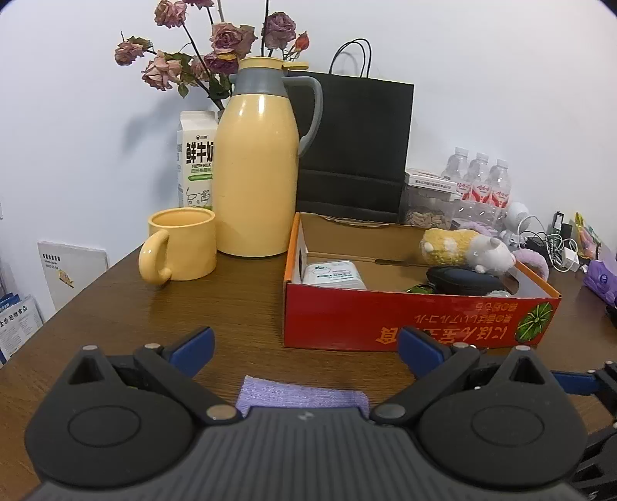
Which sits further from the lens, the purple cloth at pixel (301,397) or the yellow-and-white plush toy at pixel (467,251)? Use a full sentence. For the yellow-and-white plush toy at pixel (467,251) versus the purple cloth at pixel (301,397), the deeper object is the yellow-and-white plush toy.
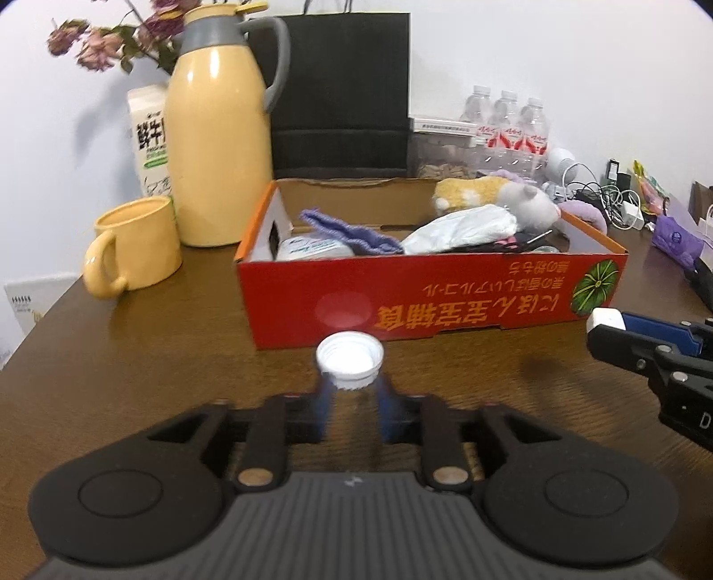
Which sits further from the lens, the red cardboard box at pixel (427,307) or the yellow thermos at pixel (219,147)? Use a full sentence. For the yellow thermos at pixel (219,147) versus the red cardboard box at pixel (427,307), the deeper object is the yellow thermos.
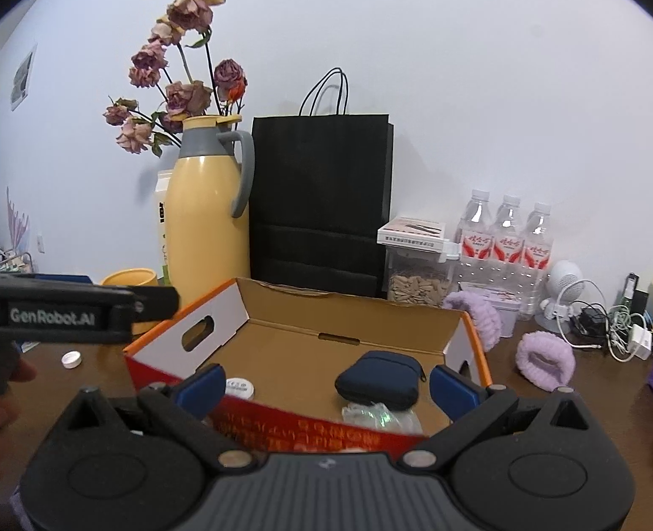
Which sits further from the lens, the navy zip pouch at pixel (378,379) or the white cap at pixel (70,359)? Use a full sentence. For the white cap at pixel (70,359) versus the navy zip pouch at pixel (378,379), the deeper object is the white cap.
